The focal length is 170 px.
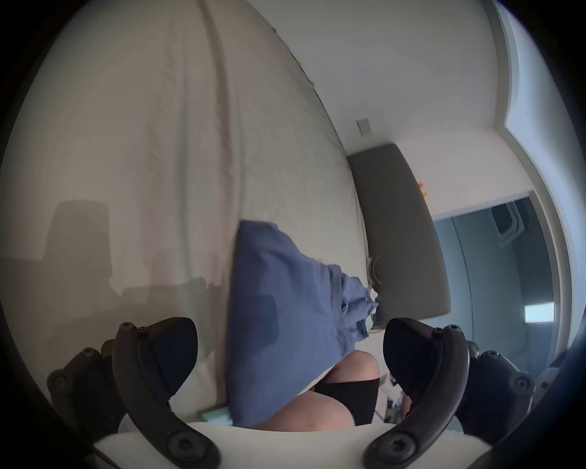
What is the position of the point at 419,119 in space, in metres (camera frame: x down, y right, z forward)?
(-1.013, 1.101, 1.030)

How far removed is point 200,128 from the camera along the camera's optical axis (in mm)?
118

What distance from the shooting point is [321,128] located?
63.4 cm

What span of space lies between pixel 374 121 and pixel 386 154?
313mm

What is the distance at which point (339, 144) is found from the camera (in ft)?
3.625

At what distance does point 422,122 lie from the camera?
105.1 centimetres

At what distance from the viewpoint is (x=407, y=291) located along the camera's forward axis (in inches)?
33.61

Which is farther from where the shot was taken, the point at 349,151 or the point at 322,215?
the point at 349,151

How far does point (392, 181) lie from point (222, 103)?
135.7 centimetres

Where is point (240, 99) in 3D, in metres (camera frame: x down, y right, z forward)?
(-0.177, -0.069, 0.175)

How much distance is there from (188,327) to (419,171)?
64.17 inches

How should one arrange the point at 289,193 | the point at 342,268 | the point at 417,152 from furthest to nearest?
the point at 417,152
the point at 342,268
the point at 289,193

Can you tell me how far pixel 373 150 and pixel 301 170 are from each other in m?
1.444

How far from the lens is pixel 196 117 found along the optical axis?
11.5cm

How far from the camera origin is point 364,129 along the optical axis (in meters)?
1.247

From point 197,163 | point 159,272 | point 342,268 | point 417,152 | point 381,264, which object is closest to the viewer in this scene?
point 159,272

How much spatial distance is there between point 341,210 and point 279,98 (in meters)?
0.392

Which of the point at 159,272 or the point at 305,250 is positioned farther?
the point at 305,250

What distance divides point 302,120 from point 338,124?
109.8 centimetres

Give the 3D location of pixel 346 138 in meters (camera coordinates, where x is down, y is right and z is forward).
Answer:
(-0.868, 0.477, 1.358)

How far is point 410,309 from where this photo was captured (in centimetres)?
80.3

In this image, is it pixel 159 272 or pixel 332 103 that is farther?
pixel 332 103

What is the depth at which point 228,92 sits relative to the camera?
0.506ft
